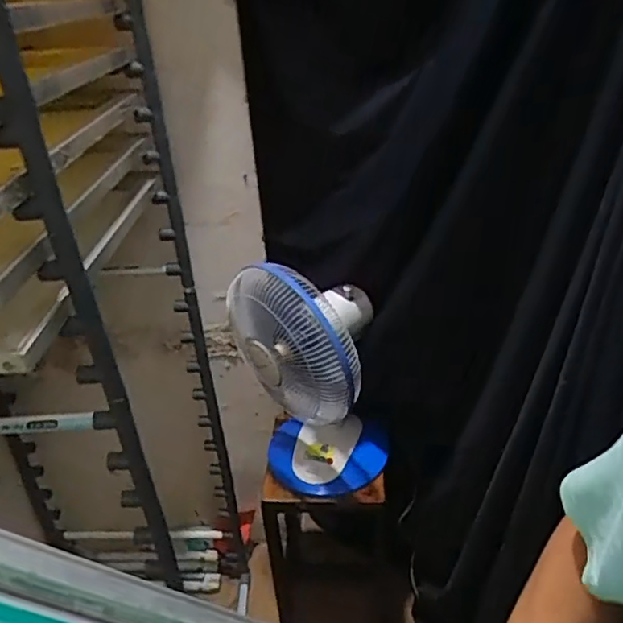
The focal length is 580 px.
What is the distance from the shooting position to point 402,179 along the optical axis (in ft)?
3.805

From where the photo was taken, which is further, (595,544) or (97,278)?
(97,278)

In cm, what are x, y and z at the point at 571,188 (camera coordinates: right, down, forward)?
(38.1, -18.0, 84.5)

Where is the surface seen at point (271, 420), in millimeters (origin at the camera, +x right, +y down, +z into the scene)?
(-108, 296, 1567)

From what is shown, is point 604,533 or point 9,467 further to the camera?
point 9,467

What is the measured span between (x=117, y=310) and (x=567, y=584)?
3.608ft

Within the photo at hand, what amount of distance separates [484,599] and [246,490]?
72.4cm

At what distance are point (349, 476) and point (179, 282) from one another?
0.556 metres

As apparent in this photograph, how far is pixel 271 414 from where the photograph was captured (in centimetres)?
157.9

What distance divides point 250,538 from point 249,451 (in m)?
0.423

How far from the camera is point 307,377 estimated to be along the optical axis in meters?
1.059

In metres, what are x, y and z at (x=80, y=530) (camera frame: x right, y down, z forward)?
(-0.648, 0.614, 1.621)

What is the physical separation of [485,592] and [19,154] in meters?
1.018

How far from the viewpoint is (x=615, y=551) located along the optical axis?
1.148 ft

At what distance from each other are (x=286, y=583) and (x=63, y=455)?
26.06 inches

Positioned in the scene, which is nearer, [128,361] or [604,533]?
[604,533]

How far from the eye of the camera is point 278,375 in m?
1.080

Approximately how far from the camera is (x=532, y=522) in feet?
2.850

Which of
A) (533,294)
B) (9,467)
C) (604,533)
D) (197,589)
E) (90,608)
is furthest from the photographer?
(197,589)

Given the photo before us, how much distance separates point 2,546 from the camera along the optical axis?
479 millimetres

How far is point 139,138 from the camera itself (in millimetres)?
1081

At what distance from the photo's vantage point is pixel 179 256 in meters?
1.220

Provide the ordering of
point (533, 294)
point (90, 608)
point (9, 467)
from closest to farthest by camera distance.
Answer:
point (90, 608)
point (533, 294)
point (9, 467)
